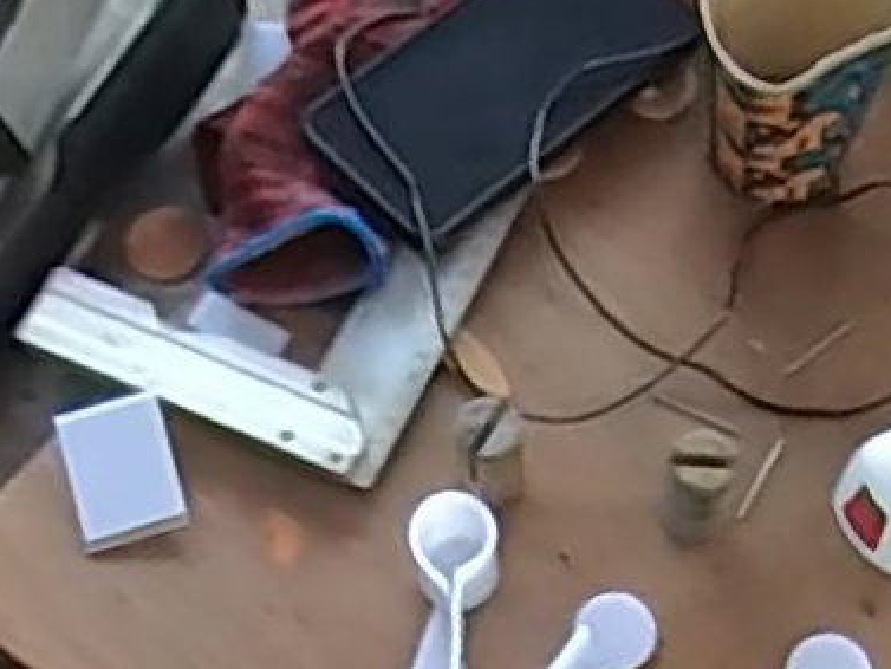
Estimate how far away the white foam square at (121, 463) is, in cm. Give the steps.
Endpoints: (103, 400), (143, 543)
Physical span ≈ 5.6 cm
Span in the image = √((143 − 103)² + (543 − 400)²) = 148 px
Focal length ≈ 1540 px
Distance = focal length × physical span ÷ span in the image = 1540 × 5.6 ÷ 148 = 58.3 cm
